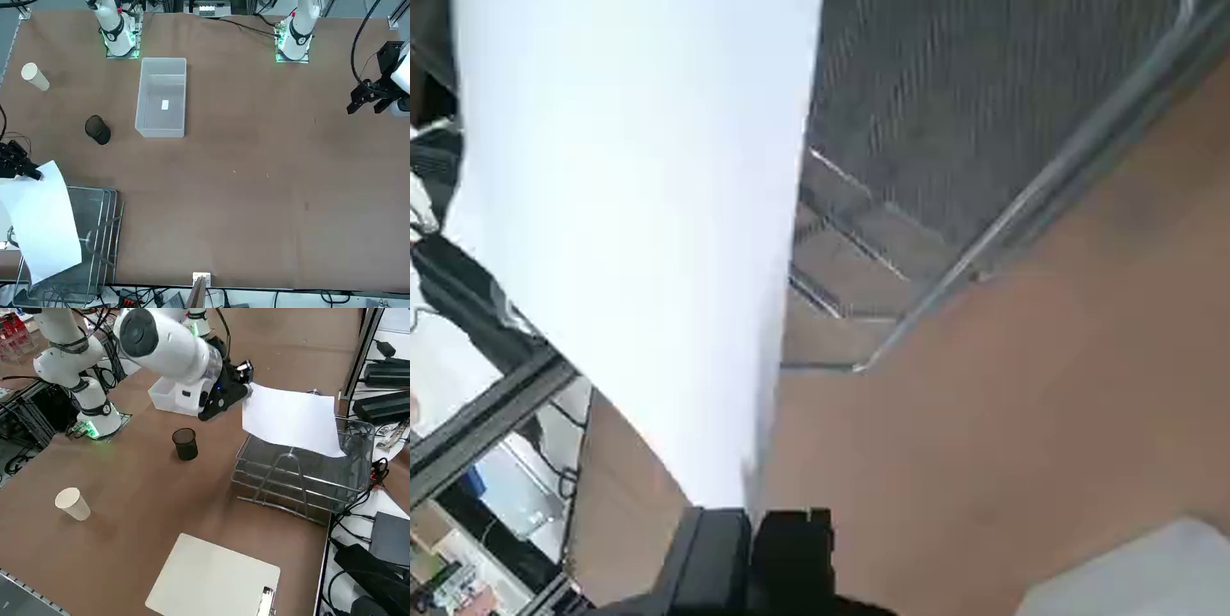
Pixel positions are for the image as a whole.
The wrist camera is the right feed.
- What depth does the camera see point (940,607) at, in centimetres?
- 79.6cm.
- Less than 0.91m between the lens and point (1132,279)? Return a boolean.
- true
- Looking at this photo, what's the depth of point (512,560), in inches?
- Approximately 90.5in.
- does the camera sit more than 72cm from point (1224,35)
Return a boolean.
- false
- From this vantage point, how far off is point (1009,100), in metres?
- Roughly 0.256m.
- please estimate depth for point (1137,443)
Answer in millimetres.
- Roughly 515mm.
